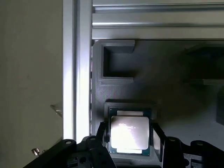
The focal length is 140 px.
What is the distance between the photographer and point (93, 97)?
0.533 feet

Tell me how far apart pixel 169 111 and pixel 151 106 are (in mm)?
24

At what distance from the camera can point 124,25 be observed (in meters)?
0.159

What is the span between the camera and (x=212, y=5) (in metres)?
0.151

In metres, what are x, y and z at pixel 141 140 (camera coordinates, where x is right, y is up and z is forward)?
(0.032, -0.059, 0.146)

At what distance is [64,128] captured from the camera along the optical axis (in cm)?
17.2

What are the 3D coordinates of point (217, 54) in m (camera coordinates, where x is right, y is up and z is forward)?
(0.110, 0.032, 0.142)

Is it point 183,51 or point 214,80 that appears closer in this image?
point 214,80

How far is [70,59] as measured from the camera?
165mm

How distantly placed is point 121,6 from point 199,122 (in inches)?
6.30

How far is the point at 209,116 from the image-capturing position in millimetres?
152

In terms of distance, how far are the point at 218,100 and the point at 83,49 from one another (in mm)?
163

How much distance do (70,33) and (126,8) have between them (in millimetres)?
72

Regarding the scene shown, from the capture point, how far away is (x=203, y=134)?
0.506 feet

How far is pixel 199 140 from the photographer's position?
99mm

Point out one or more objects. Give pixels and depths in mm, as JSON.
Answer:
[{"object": "cpu", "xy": [129, 134], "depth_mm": 147}]

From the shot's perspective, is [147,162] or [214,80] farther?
[147,162]
